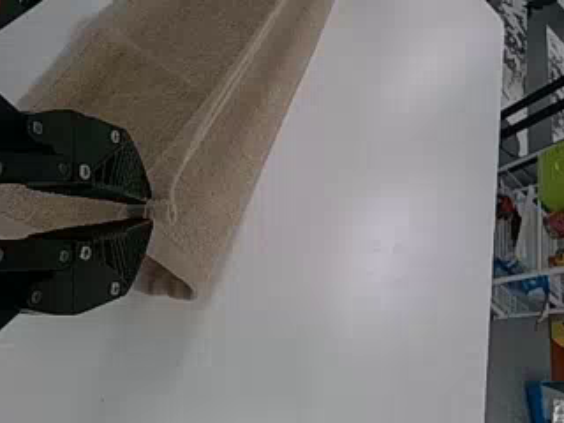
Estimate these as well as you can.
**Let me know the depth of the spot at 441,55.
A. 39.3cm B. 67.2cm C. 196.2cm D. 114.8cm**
B.

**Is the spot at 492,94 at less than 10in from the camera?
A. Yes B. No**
B.

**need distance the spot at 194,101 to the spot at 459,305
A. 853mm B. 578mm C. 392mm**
C.

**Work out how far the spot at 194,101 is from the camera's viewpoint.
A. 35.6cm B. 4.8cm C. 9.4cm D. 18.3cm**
A.

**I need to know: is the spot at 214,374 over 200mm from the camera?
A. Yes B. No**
A.

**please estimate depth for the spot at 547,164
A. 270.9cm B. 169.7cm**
B.

